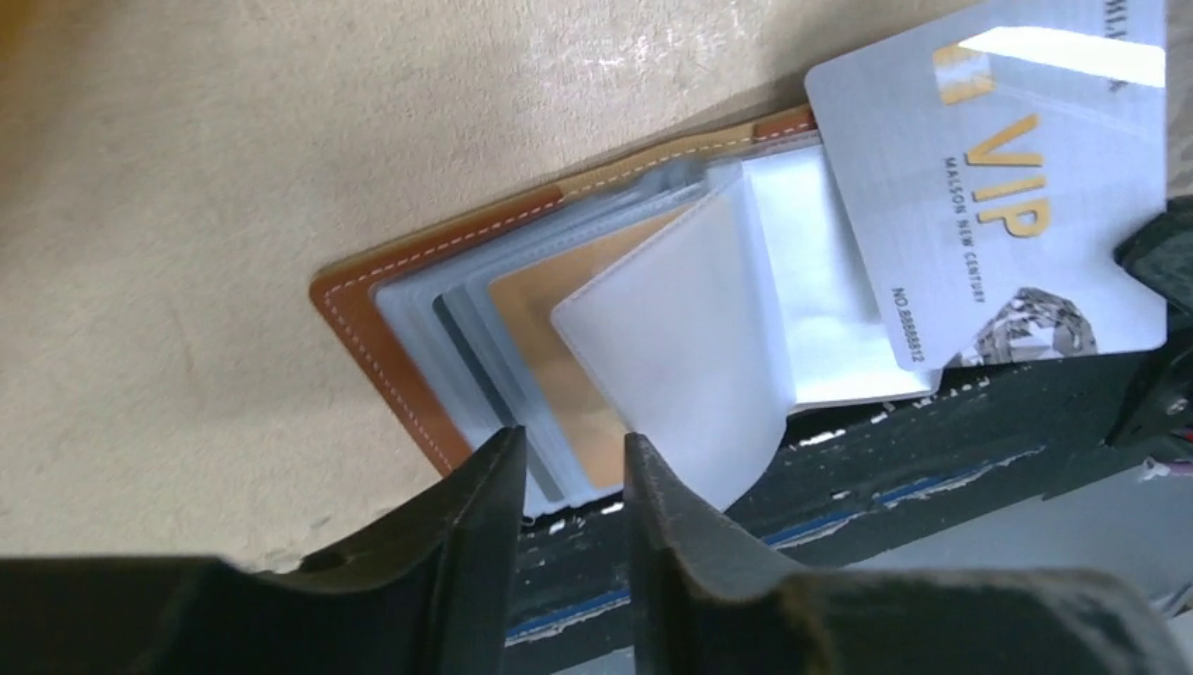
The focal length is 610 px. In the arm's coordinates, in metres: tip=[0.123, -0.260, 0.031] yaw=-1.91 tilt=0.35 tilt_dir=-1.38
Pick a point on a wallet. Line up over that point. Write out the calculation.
Wallet: at (643, 301)
Where the gripper would land: (563, 414)
Gap right in the image ≈ 0.019 m
Gap up in the image ≈ 0.034 m
Image right, in the arm's axes = (cos(yaw), sin(yaw)) = (cos(-1.91), sin(-1.91)) = (-0.333, -0.943)
Image up, in the arm's axes = (-sin(yaw), cos(yaw)) = (0.943, -0.333)
Move = gap right × image right + gap up × image up = 0.019 × (-0.333, -0.943) + 0.034 × (0.943, -0.333) = (0.026, -0.029) m
Goal = tip + move = (0.123, -0.260) + (0.026, -0.029) = (0.149, -0.289) m
Distance to move = √(0.026² + (-0.029)²) = 0.039 m
Lined up to begin with (within 0.02 m)? 0.039 ≥ 0.02, so no
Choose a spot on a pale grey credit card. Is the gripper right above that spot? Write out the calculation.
Pale grey credit card: at (992, 113)
Where the gripper would land: (563, 414)
Gap right in the image ≈ 0.082 m
Gap up in the image ≈ 0.075 m
Image right, in the arm's axes = (cos(yaw), sin(yaw)) = (cos(-1.91), sin(-1.91)) = (-0.333, -0.943)
Image up, in the arm's axes = (-sin(yaw), cos(yaw)) = (0.943, -0.333)
Move = gap right × image right + gap up × image up = 0.082 × (-0.333, -0.943) + 0.075 × (0.943, -0.333) = (0.043, -0.102) m
Goal = tip + move = (0.123, -0.260) + (0.043, -0.102) = (0.166, -0.362) m
Distance to move = √(0.043² + (-0.102)²) = 0.111 m
Lined up (within 0.02 m)? 0.111 ≥ 0.02, so no
